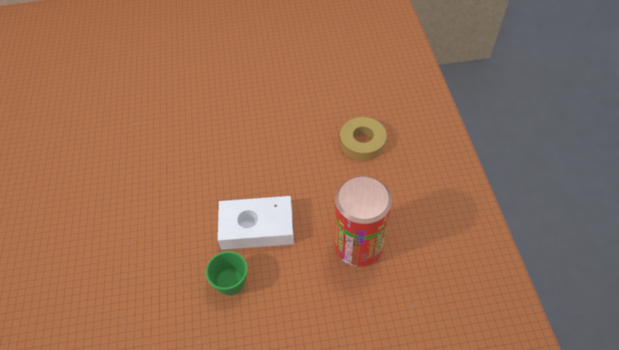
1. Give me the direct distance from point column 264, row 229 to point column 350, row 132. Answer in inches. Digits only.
8.3
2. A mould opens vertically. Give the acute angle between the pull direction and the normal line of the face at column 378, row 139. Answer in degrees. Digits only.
0
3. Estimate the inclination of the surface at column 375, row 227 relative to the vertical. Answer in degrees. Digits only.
0
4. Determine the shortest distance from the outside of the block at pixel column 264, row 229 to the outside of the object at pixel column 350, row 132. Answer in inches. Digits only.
4.8
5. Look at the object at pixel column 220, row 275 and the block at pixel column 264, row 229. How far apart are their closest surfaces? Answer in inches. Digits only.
1.0
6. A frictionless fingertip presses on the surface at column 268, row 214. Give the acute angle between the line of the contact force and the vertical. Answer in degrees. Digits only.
0
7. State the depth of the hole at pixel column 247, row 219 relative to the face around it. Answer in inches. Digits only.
0.9
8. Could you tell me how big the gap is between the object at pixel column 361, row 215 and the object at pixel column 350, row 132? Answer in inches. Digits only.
4.4
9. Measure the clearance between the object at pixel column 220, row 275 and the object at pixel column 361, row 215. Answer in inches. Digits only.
4.6
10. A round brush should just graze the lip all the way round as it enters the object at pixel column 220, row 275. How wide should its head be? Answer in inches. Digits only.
1.8
